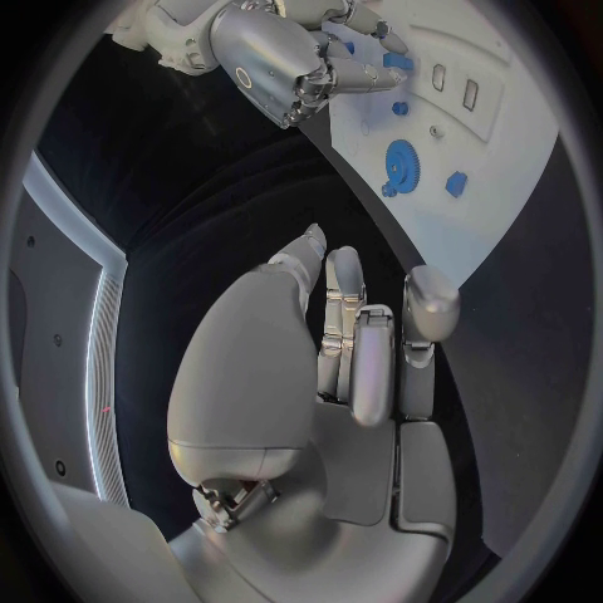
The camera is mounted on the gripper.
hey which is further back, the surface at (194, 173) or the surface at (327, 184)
surface at (194, 173)
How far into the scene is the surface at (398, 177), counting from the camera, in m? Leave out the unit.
0.186
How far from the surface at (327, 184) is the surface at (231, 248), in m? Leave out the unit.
0.486
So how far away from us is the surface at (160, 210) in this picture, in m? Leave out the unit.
0.977
